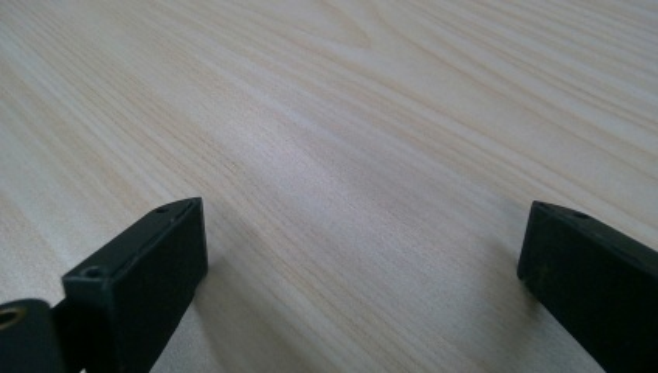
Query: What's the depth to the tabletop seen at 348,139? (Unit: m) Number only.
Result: 0.119
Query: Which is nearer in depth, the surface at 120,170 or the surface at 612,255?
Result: surface at 612,255
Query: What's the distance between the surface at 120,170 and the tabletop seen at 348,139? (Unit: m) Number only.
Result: 0.078
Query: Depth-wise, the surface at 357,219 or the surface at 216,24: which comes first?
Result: surface at 357,219
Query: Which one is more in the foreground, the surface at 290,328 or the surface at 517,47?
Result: surface at 290,328
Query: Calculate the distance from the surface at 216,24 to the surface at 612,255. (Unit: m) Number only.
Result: 0.157
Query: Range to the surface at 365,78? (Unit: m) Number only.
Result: 0.132
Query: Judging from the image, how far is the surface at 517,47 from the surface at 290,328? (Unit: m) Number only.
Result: 0.141
